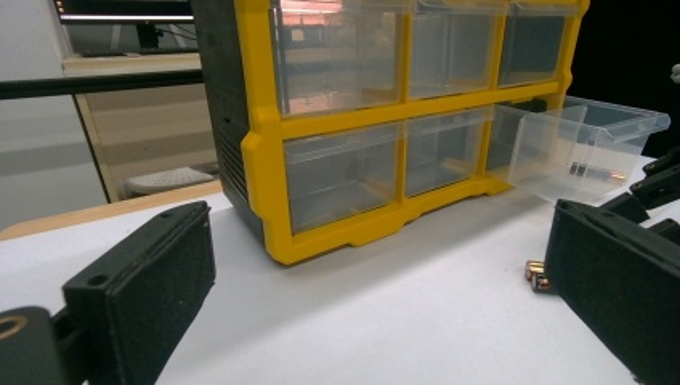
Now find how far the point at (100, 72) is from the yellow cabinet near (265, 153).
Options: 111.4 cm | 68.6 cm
111.4 cm
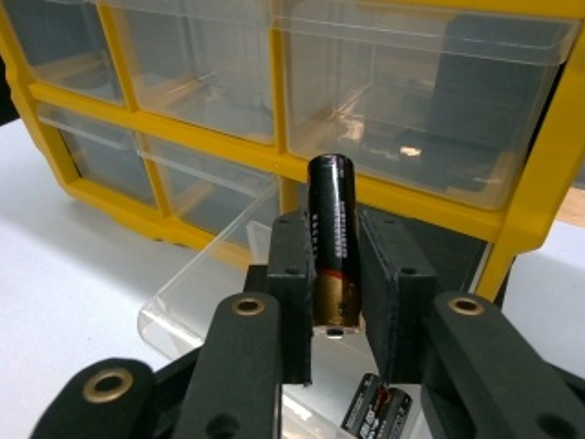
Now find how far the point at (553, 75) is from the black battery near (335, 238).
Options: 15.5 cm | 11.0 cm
11.0 cm
